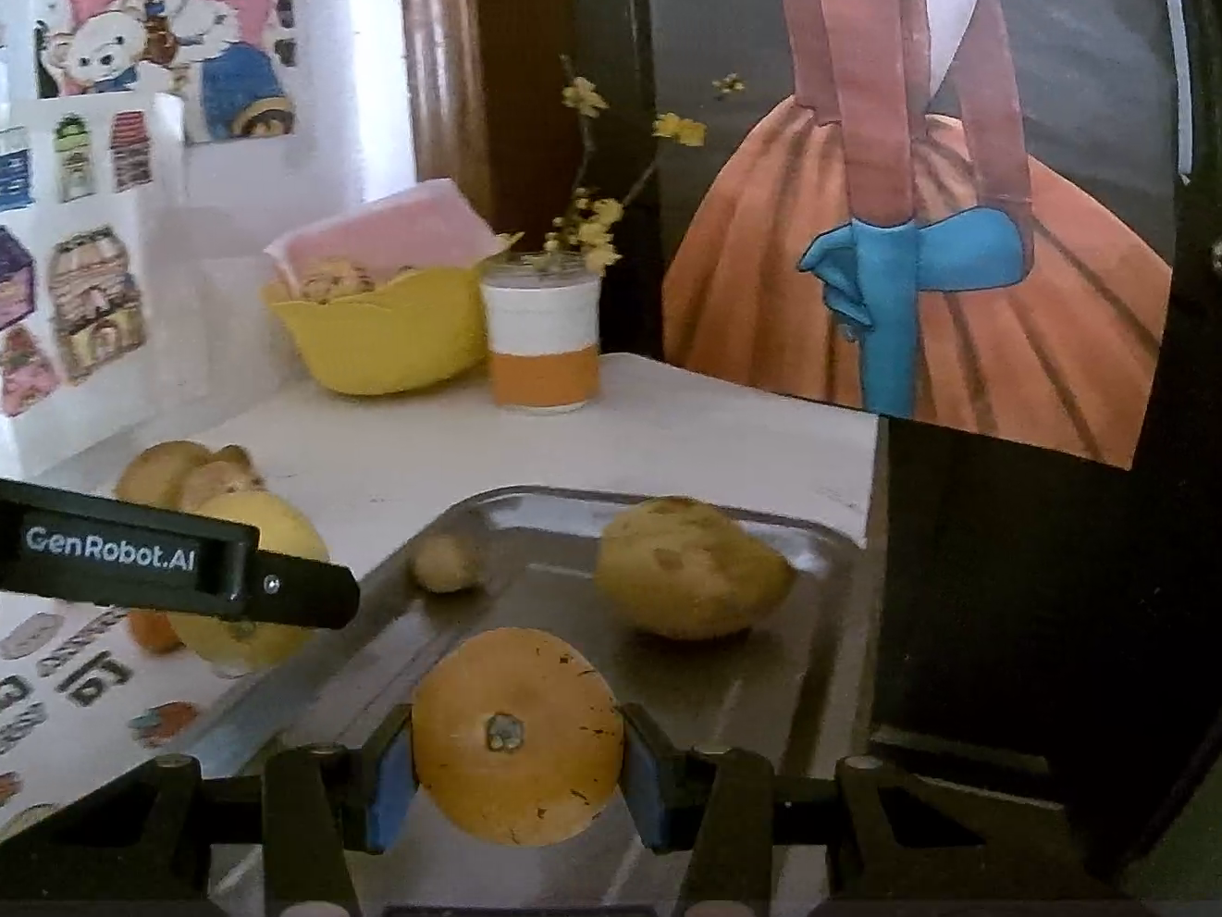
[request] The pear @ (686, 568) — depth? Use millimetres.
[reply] 231 mm.
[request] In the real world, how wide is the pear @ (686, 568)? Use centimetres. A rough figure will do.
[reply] 7 cm.
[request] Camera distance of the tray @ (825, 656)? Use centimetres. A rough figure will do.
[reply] 23 cm.
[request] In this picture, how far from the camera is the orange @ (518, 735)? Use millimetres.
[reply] 114 mm.
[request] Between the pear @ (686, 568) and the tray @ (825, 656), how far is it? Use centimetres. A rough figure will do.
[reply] 6 cm.
